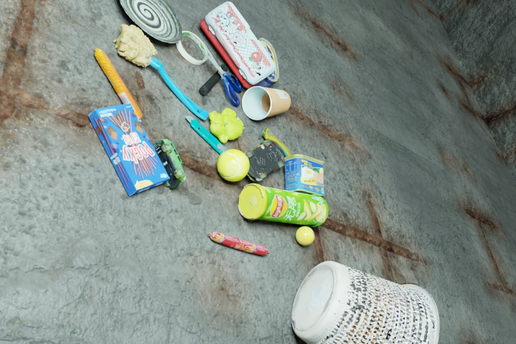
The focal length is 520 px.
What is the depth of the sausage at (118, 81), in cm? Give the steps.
Edge pixels: (95, 48), (139, 119)
Physical size across the view: about 15.4 cm
Apparent size = sqrt((139 - 95)^2 + (119 - 48)^2) = 84 px
Depth = focal length * physical size / apparent size = 520 * 15.4 / 84 = 95.3 cm
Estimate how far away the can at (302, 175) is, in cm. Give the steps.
Edge pixels: (304, 155), (304, 192)
Physical size across the view: about 8.5 cm
Apparent size = 192 - 155 = 37 px
Depth = focal length * physical size / apparent size = 520 * 8.5 / 37 = 119.5 cm
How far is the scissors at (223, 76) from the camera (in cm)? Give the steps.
Edge pixels: (209, 51), (201, 95)
Physical size across the view: about 10.2 cm
Apparent size = sqrt((209 - 201)^2 + (95 - 51)^2) = 45 px
Depth = focal length * physical size / apparent size = 520 * 10.2 / 45 = 117.9 cm
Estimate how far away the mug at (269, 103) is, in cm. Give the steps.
Edge pixels: (241, 103), (291, 103)
Physical size across the view: about 11.8 cm
Apparent size = 291 - 241 = 50 px
Depth = focal length * physical size / apparent size = 520 * 11.8 / 50 = 122.7 cm
